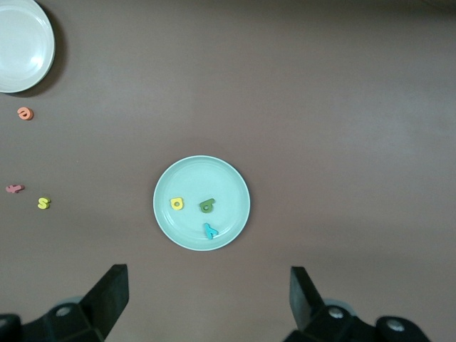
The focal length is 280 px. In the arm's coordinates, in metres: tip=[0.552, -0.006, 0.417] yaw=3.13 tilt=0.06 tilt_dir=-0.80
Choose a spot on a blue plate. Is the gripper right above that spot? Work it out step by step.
Blue plate: pixel (201, 199)
Spot straight below the gripper: (230, 185)
Error right in the picture ≈ -0.062 m
Error up in the picture ≈ -0.028 m
Picture right, in the arm's axes = (cos(yaw), sin(yaw)) = (cos(3.13), sin(3.13)) = (-1.000, 0.012)
Picture up, in the arm's axes = (-sin(yaw), cos(yaw)) = (-0.012, -1.000)
Move = error right * picture right + error up * picture up = -0.062 * (-1.000, 0.012) + (-0.028) * (-0.012, -1.000) = (0.062, 0.027) m
Target = tip + move = (0.552, -0.006) + (0.062, 0.027) = (0.614, 0.021) m
Distance to move = sqrt(0.062^2 + 0.027^2) = 0.068 m
Lined up (within 0.02 m)? 0.068 >= 0.02, so no
